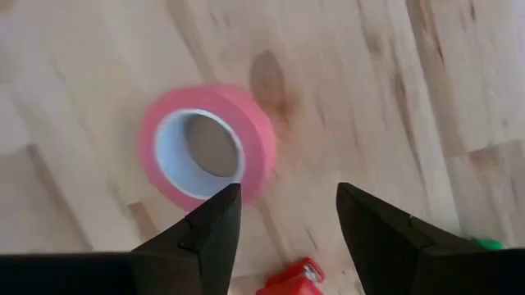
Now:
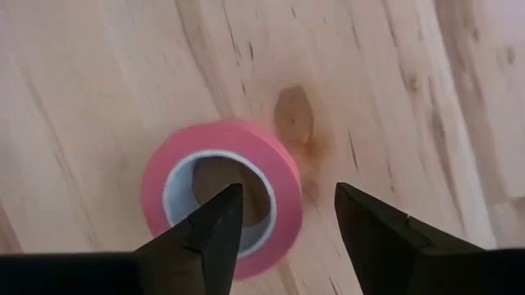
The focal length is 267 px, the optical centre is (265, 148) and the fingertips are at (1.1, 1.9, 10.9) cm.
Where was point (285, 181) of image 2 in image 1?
[252, 141]
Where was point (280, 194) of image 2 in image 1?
[247, 151]
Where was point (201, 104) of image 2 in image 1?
[187, 70]
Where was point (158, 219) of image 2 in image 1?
[152, 167]
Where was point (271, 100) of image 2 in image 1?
[246, 65]
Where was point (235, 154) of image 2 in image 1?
[211, 114]
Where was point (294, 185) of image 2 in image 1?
[259, 145]
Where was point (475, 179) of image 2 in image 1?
[434, 135]
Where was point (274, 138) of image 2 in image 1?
[249, 98]
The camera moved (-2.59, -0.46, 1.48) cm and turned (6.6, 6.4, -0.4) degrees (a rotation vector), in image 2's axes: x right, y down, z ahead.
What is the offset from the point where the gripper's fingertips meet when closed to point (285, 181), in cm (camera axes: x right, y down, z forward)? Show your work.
In image 1: (252, 141)
Lens distortion: small
With the camera's turn undone = (252, 141) rotated by (-6.6, -6.4, 0.4) degrees = (222, 172)
Disparity in x = 222 - 285 = -63 px
Pixels from centre = 222 - 265 = -43 px
Depth = (focal length * move right - pixels from centre * move ahead) / disparity = (267 * (-2.59) - (-43) * 1.48) / (-63) = (-691.53 - (-63.64)) / (-63) = -627.89 / (-63) = 10.0 cm
Right of the camera = (x - centre x) * depth / focal length = (285 - 265) * 10.0 / 267 = 0.7 cm
Down from the camera = (y - centre y) * depth / focal length = (181 - 148) * 10.0 / 267 = 1.2 cm
Offset = (right, down, depth) - fingertips = (0.7, 1.2, 10.0) - (1.1, 1.9, 10.9) = (-0.4, -0.7, -0.9) cm
If I closed now, would that point be between the fingertips? yes
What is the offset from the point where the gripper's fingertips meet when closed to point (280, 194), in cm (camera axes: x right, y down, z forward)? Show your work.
In image 1: (247, 151)
Lens distortion: small
With the camera's turn undone = (247, 151) rotated by (-6.6, -6.4, 0.4) degrees = (216, 182)
Disparity in x = 216 - 280 = -64 px
Pixels from centre = 216 - 265 = -49 px
Depth = (focal length * move right - pixels from centre * move ahead) / disparity = (267 * (-2.59) - (-49) * 1.48) / (-64) = (-691.53 - (-72.52)) / (-64) = -619.01 / (-64) = 9.7 cm
Right of the camera = (x - centre x) * depth / focal length = (280 - 265) * 9.7 / 267 = 0.5 cm
Down from the camera = (y - centre y) * depth / focal length = (194 - 148) * 9.7 / 267 = 1.7 cm
Offset = (right, down, depth) - fingertips = (0.5, 1.7, 9.7) - (1.1, 1.9, 10.9) = (-0.6, -0.2, -1.2) cm
If I closed now, would that point be between the fingertips? yes
